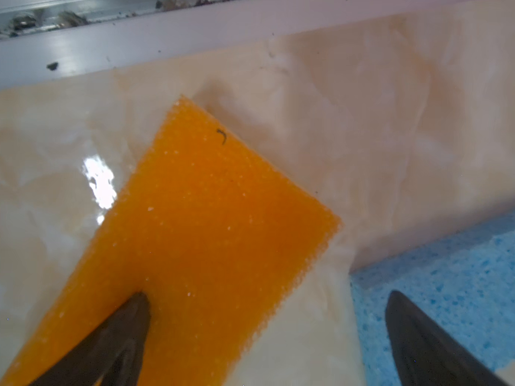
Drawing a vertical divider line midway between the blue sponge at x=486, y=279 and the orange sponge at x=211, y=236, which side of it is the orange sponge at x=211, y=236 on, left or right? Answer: Left
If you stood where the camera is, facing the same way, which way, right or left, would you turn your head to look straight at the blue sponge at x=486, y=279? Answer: Right
